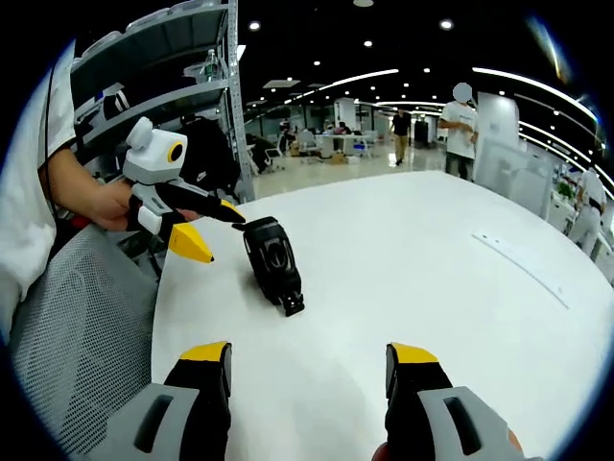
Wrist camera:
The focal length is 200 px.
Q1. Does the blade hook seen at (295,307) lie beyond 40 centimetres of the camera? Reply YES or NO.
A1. NO

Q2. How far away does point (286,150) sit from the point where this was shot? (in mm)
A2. 4945 millimetres

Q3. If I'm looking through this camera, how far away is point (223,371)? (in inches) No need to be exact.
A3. 3 inches

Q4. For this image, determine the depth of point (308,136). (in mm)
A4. 4801 millimetres

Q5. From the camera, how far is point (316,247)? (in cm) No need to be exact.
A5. 34 centimetres

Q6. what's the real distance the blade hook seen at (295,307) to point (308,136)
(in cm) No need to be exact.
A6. 539 centimetres

